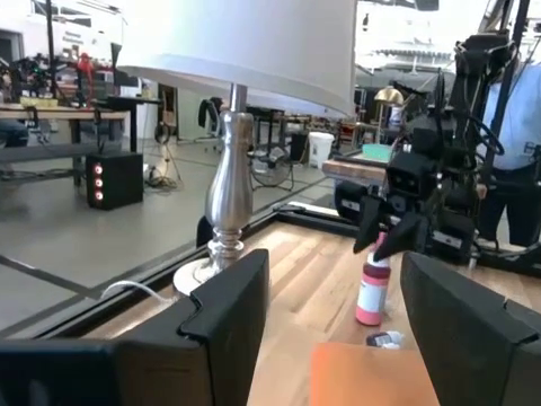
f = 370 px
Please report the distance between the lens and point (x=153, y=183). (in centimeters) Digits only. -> 485
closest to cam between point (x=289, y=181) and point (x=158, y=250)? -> point (x=158, y=250)
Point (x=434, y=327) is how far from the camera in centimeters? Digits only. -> 8
